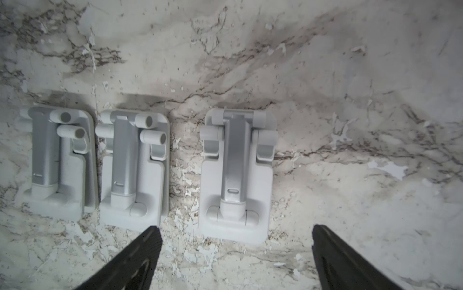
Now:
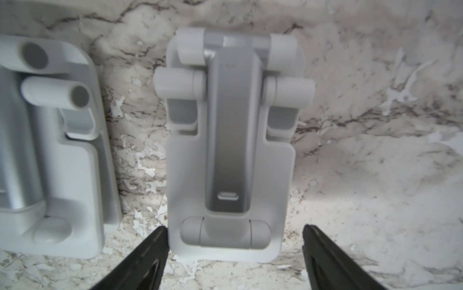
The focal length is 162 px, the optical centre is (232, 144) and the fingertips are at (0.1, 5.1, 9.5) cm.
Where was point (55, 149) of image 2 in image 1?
[145, 165]
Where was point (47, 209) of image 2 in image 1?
[136, 198]
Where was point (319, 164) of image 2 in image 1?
[295, 181]
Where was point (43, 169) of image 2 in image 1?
[138, 175]
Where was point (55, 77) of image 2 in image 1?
[152, 129]
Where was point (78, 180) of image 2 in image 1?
[153, 182]
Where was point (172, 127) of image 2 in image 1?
[205, 154]
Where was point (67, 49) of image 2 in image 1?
[159, 116]
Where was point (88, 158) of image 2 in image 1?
[160, 170]
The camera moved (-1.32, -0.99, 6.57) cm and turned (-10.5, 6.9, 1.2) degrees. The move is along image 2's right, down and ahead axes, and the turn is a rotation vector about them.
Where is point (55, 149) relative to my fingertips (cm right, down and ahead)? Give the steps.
Match in image 1: (145, 165)
Lens distortion: small
With the camera's turn undone = (145, 165) rotated by (10.5, -6.9, -1.2) degrees = (119, 138)
Parallax in x = 119 - 55 = 64 px
Pixels from centre = 119 - 232 = -113 px
Depth = (focal length · move right - pixels from centre · move ahead) / parallax = (162 · (-1.32) - (-113) · 6.57) / 64 = (-213.84 - (-742.41)) / 64 = 528.57 / 64 = 8.3 cm
Right of the camera = (x - centre x) · depth / focal length = (55 - 232) · 8.3 / 162 = -9.1 cm
Down from the camera = (y - centre y) · depth / focal length = (149 - 144) · 8.3 / 162 = 0.3 cm
Offset = (right, down, depth) - fingertips = (-9.1, 0.3, 8.3) - (0.1, 5.1, 9.5) = (-9.2, -4.8, -1.2) cm
Between the fingers? no
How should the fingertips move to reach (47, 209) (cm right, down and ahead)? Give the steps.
Match in image 1: (136, 198)
Lens distortion: small
With the camera's turn undone = (136, 198) rotated by (10.5, -6.9, -1.2) degrees = (114, 172)
Parallax in x = 114 - 47 = 67 px
Pixels from centre = 114 - 232 = -118 px
Depth = (focal length · move right - pixels from centre · move ahead) / parallax = (162 · (-1.32) - (-118) · 6.57) / 67 = (-213.84 - (-775.26)) / 67 = 561.42 / 67 = 8.4 cm
Right of the camera ≈ -9.6 cm
Down from the camera ≈ 3.2 cm
Offset = (right, down, depth) - fingertips = (-9.6, 3.2, 8.4) - (0.1, 5.1, 9.5) = (-9.7, -1.9, -1.1) cm
Between the fingers? no
